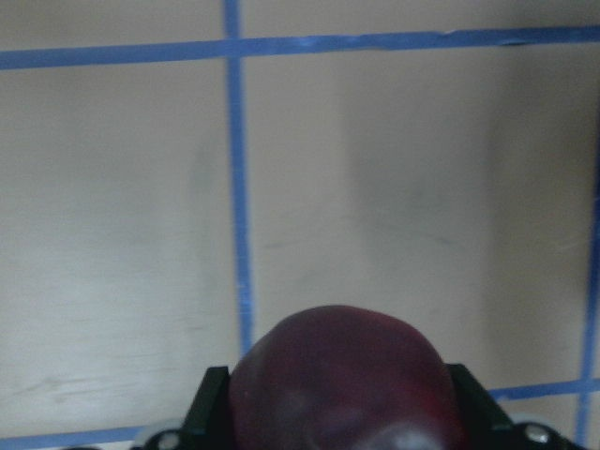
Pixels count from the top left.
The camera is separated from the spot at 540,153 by 10.9 in.
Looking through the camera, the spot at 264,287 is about 10.9 in away.
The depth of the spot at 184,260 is 10.6 in.
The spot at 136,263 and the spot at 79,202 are 1.9 in apart.
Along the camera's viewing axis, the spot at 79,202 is 10.2 in out.
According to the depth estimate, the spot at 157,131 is 10.1 in from the camera.
